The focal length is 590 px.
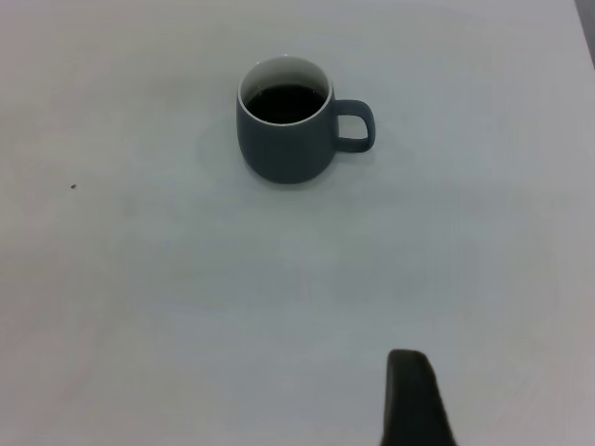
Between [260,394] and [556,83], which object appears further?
[556,83]

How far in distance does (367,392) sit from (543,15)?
1.550 feet

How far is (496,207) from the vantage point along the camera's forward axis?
54.6 cm

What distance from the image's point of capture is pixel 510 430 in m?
0.449

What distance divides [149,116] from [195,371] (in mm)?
270

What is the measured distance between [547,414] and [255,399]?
0.224 m

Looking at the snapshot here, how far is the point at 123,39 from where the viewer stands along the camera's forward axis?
2.140 ft

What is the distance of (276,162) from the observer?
53.4cm

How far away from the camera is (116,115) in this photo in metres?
0.600

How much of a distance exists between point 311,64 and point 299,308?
0.724 feet

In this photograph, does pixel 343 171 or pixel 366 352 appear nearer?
pixel 366 352

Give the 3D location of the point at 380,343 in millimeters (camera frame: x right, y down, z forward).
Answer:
(68, 98, 482)

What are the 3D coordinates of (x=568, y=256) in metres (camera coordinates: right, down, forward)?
(0.236, 0.029, 0.522)

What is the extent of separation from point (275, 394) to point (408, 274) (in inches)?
6.05

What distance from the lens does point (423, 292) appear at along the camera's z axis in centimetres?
50.5

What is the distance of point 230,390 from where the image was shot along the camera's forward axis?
18.25 inches

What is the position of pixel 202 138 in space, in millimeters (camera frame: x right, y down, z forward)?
(-94, -84, 586)

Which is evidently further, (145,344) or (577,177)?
(577,177)

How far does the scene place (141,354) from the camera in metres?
0.478

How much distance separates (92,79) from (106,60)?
0.093 feet

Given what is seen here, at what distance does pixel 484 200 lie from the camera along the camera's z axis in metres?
0.550
